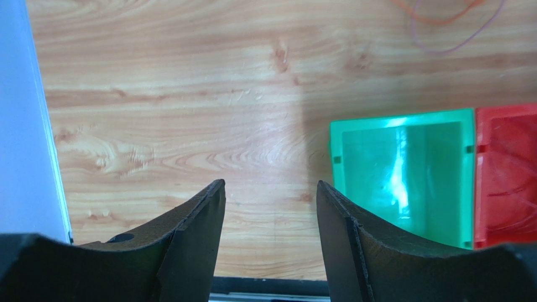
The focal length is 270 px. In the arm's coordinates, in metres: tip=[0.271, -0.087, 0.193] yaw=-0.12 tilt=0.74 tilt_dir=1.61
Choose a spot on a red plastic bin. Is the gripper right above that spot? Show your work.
Red plastic bin: pixel (515, 180)
Where the gripper would land: (293, 146)
Offset right in the image ~ 0.251 m
Offset up in the image ~ -0.031 m
Image right, in the arm's axes = (cos(yaw), sin(yaw)) = (cos(-0.12), sin(-0.12)) = (0.993, -0.120)
Image up, in the arm's axes = (-sin(yaw), cos(yaw)) = (0.120, 0.993)
Move = offset right * image right + offset up * image up = 0.251 * (0.993, -0.120) + (-0.031) * (0.120, 0.993) = (0.246, -0.061) m
New position = tip + move = (0.271, -0.087) + (0.246, -0.061) = (0.517, -0.148) m
Length of the move = sqrt(0.246**2 + (-0.061)**2) = 0.253 m
Lined up (within 0.02 m)? 0.253 >= 0.02, so no
